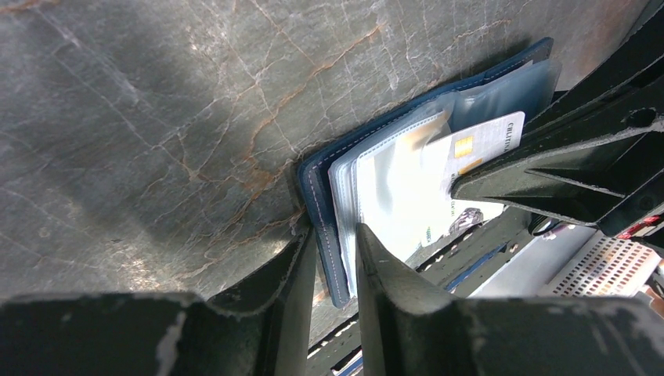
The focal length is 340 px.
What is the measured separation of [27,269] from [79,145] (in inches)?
1.51

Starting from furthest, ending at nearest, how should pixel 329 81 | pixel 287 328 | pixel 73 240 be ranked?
pixel 329 81 → pixel 73 240 → pixel 287 328

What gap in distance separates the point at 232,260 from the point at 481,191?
0.406 ft

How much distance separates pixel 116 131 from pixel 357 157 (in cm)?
7.7

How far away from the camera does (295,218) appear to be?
5.57 inches

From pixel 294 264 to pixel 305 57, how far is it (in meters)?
0.064

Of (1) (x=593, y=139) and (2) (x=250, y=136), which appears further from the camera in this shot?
(1) (x=593, y=139)

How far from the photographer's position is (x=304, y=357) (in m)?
0.109

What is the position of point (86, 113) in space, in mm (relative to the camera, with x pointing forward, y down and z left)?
(80, -18, 60)

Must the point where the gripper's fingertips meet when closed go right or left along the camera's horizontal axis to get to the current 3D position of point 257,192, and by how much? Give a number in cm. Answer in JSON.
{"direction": "left", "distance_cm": 2.7}

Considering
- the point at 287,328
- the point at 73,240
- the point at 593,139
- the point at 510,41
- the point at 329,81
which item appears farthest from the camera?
the point at 510,41

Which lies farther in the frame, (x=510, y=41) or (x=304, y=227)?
(x=510, y=41)

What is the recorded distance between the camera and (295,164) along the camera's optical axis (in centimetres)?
12.7

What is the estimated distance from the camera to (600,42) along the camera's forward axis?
0.236 meters

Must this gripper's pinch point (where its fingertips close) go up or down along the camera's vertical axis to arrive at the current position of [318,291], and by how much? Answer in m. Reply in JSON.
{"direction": "down", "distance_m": 0.036}

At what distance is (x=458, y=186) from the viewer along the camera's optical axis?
17.0 centimetres

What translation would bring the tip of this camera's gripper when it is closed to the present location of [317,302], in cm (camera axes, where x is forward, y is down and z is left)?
(3.7, 4.4, 0.9)

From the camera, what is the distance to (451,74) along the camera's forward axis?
0.507 feet

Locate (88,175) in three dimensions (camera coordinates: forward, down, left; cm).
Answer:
(8.6, -0.4, 6.4)

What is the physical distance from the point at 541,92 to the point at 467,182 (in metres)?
0.066

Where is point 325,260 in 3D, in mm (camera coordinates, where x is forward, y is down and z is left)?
(160, 34, 6)

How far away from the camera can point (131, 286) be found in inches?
4.36

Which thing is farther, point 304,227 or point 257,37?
point 304,227

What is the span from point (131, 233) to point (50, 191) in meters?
0.024

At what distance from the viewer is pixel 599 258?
0.660 meters

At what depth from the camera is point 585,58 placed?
235 millimetres

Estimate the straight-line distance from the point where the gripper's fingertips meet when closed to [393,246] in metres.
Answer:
0.039
